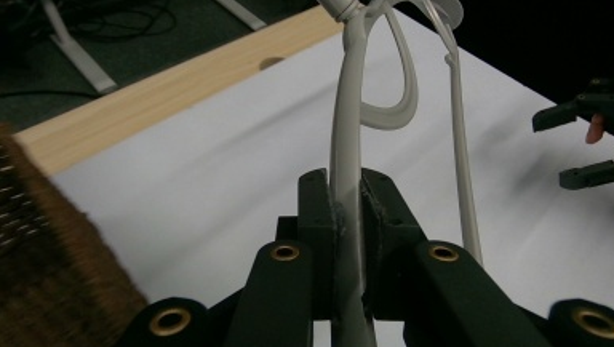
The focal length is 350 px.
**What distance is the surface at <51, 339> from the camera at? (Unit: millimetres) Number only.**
260

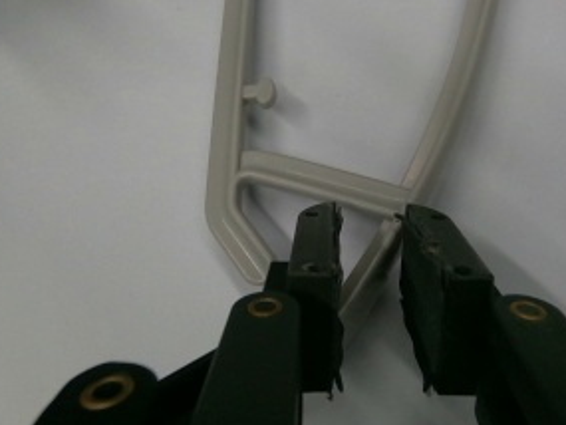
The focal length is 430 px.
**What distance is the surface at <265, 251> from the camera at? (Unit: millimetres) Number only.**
131

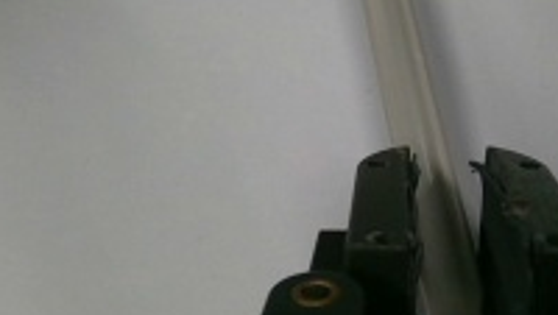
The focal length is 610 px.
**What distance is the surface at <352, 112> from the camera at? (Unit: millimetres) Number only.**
138

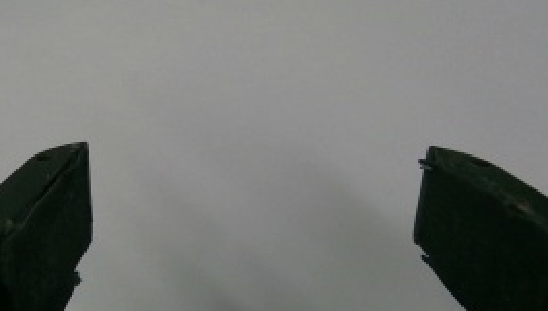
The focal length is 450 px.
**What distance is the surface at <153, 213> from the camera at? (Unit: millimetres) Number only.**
178

